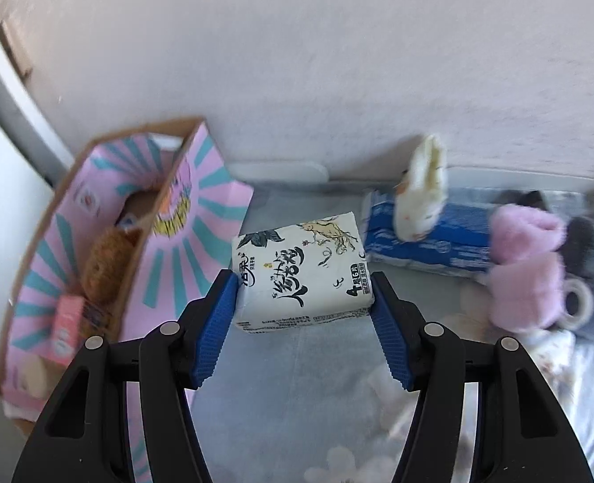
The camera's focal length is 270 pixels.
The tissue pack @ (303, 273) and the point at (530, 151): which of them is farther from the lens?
The point at (530, 151)

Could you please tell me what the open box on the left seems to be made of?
Cardboard

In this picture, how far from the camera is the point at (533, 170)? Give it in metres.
About 0.163 meters

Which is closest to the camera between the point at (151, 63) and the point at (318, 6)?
The point at (318, 6)

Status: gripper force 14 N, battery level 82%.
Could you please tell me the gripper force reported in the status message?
14 N

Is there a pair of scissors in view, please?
No, there isn't.

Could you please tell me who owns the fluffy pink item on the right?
The photo can't tell me that.

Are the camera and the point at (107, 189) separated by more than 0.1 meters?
Yes

